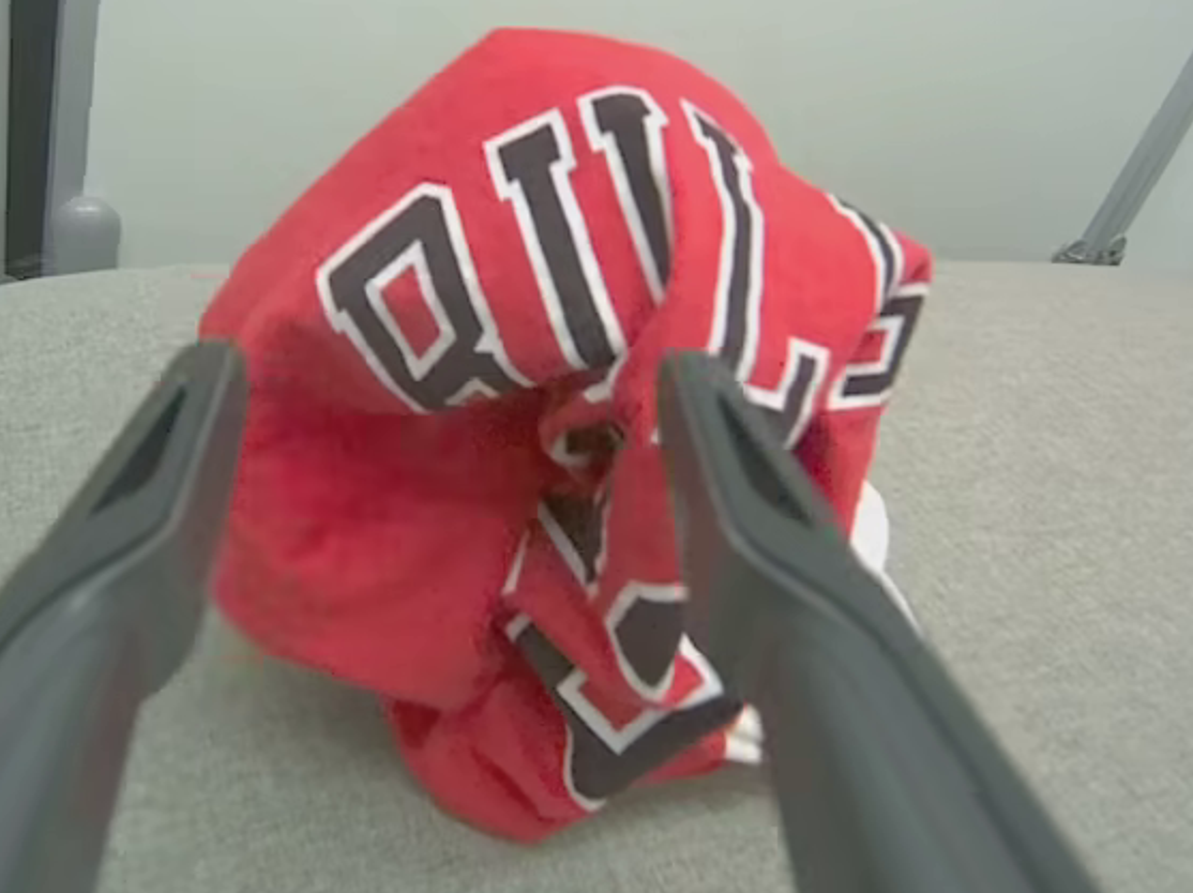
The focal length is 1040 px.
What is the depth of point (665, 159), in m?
0.154
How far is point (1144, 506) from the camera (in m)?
0.370
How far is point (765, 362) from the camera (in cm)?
15.6
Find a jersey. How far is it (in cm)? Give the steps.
Pixel: (557, 414)
Endpoints: (346, 679), (774, 150)
Span in pixels = sqrt((774 - 346)**2 + (679 - 150)**2) = 680 px
Physical span ~ 11.8 cm
Distance = focal length * physical span / span in pixels = 1040 * 11.8 / 680 = 18.0 cm
